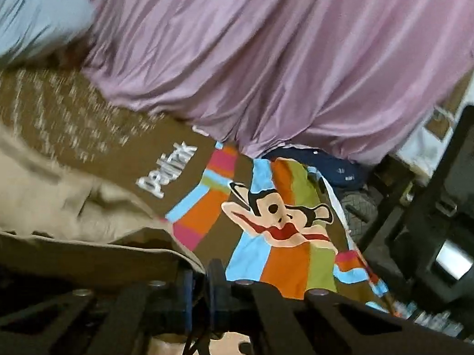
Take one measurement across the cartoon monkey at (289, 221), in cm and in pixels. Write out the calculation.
Physical span ≈ 27.9 cm
Edge pixels: (223, 202), (327, 233)
Span in the image = √((327 - 223)² + (233 - 202)²) = 109 px
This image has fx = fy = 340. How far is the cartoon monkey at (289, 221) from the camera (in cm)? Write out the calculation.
Distance = focal length × physical span / span in the image = 340 × 27.9 / 109 = 87.0 cm
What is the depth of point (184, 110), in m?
1.388
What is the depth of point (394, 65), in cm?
136.0
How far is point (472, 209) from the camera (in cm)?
78.0
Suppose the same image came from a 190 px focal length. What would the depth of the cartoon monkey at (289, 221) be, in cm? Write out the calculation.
Distance = focal length × physical span / span in the image = 190 × 27.9 / 109 = 48.6 cm
